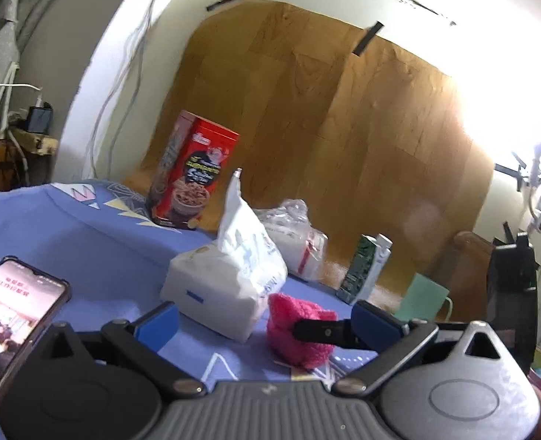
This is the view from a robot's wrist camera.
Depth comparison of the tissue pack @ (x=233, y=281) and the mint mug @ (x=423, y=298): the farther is the mint mug.
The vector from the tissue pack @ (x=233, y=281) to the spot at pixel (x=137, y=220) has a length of 26.1 cm.
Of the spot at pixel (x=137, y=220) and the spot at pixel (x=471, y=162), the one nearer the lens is the spot at pixel (x=137, y=220).
